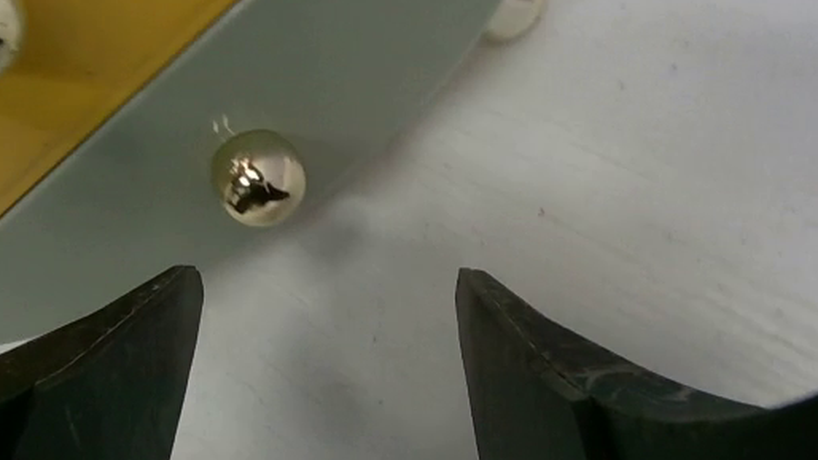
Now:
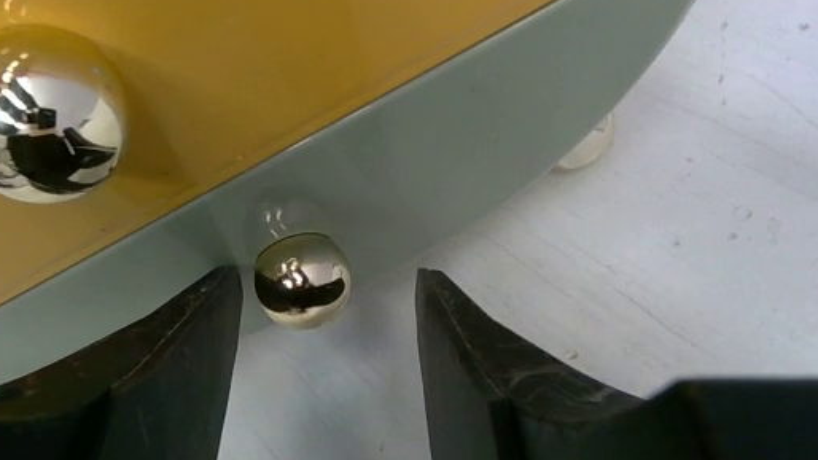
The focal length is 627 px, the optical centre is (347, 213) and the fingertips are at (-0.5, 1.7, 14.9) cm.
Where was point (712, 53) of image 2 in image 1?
out of view
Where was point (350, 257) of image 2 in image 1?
[300, 152]
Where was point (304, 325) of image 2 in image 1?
[263, 217]
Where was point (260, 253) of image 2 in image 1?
[213, 157]
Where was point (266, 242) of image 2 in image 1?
[217, 144]
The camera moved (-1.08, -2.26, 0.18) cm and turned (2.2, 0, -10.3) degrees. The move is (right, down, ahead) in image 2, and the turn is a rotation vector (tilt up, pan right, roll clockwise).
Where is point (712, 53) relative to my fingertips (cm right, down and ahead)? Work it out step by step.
Same point in image 1: out of view, so can't triangulate
Depth ~ 18.9 cm
Right of the camera = (x - centre x) * depth / focal length = (712 - 347) * 18.9 / 627 = 11.0 cm
Down from the camera = (y - centre y) * depth / focal length = (53 - 213) * 18.9 / 627 = -4.8 cm
From the fingertips = (right, down, depth) - fingertips = (11.0, -4.8, 18.9) - (-0.5, 1.7, 14.9) = (11.5, -6.5, 4.0) cm
Between the fingers? no
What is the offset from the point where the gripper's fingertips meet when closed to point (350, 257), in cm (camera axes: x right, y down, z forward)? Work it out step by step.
Same point in image 1: (300, 152)
Lens distortion: small
Corrected for the turn = (300, 152) rotated by (-2.2, 0, 10.3) degrees = (310, 169)
Disparity in y = 169 - 257 = -88 px
Pixels from centre = 169 - 213 = -44 px
Depth = (focal length * move down - pixels from centre * move ahead) / disparity = (627 * (-2.26) - (-44) * 0.18) / (-88) = (-1417.02 - (-7.92)) / (-88) = -1409.1 / (-88) = 16.0 cm
Right of the camera = (x - centre x) * depth / focal length = (350 - 347) * 16.0 / 627 = 0.1 cm
Down from the camera = (y - centre y) * depth / focal length = (257 - 213) * 16.0 / 627 = 1.1 cm
From the fingertips = (right, down, depth) - fingertips = (0.1, 1.1, 16.0) - (-0.5, 1.7, 14.9) = (0.6, -0.6, 1.1) cm
Between the fingers? maybe
